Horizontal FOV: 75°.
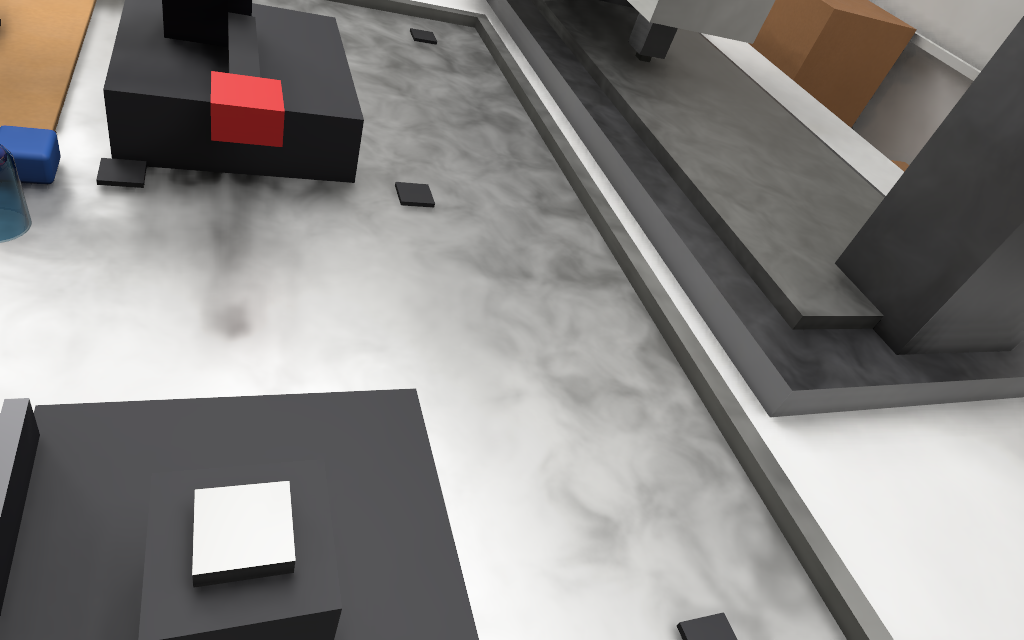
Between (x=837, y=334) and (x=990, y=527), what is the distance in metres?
0.224

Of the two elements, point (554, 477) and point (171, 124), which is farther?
point (171, 124)

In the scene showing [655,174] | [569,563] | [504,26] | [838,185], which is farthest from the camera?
[504,26]

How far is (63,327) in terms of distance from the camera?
0.468 meters

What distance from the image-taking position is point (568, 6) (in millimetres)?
1257

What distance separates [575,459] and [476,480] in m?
0.084

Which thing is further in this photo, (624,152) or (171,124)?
(624,152)

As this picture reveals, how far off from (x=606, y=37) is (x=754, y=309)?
2.266 ft

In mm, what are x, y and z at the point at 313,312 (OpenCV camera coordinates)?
(-163, -6, 547)

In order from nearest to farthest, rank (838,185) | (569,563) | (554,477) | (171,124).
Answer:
1. (569,563)
2. (554,477)
3. (171,124)
4. (838,185)

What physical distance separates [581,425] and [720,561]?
14.2cm

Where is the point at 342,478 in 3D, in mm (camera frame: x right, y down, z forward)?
(-96, 90, 378)

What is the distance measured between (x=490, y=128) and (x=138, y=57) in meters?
0.412

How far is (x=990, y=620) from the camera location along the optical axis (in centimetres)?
54.0

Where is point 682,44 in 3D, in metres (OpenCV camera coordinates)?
(0.330, -0.533, 1.287)

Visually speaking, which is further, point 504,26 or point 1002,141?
point 504,26

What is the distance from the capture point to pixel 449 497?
0.456 m

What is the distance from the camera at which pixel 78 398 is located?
432 mm

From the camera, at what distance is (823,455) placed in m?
0.629

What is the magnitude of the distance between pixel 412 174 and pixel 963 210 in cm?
56.4

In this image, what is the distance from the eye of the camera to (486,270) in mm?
654

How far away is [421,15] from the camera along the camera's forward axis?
110.1cm

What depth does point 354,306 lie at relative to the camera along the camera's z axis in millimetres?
565
